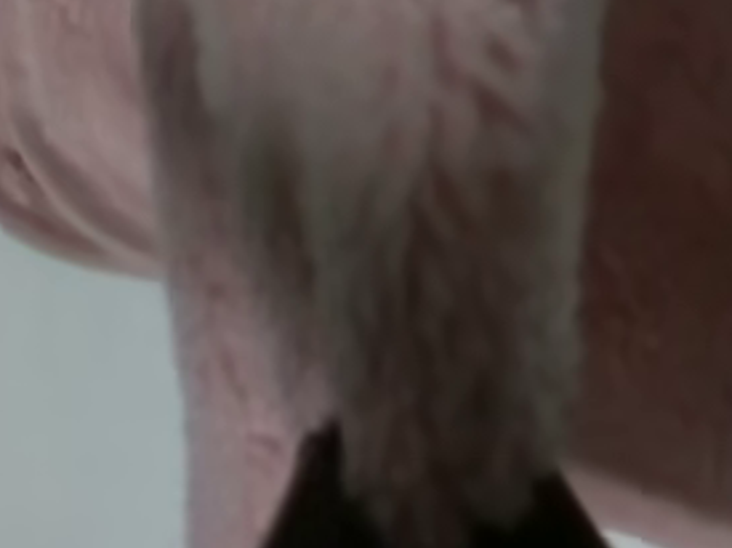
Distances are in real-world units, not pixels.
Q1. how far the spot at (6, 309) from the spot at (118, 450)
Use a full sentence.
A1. The straight-line distance between the spot at (6, 309) and the spot at (118, 450) is 3 cm.

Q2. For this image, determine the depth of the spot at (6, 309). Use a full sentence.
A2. The spot at (6, 309) sits 25 cm from the camera.

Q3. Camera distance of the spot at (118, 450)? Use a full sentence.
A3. In camera coordinates, the spot at (118, 450) has a depth of 25 cm.

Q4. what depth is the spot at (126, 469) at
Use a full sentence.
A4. The camera is separated from the spot at (126, 469) by 25 cm.

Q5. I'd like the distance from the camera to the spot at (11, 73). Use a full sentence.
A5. In camera coordinates, the spot at (11, 73) has a depth of 22 cm.

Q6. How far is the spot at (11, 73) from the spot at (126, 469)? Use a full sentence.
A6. The segment joining the spot at (11, 73) and the spot at (126, 469) has a length of 7 cm.

